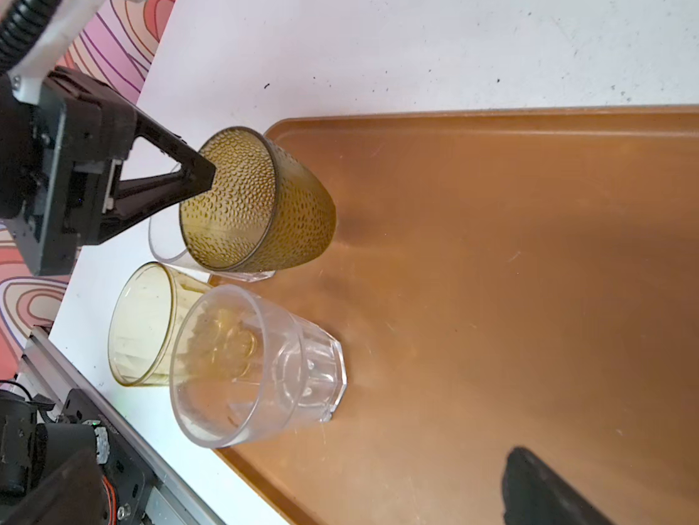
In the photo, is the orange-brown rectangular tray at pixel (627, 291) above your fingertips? yes
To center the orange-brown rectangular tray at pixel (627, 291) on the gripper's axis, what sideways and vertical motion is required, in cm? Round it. right by 16 / down by 3
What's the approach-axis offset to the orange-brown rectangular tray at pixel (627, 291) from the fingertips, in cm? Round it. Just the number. 11
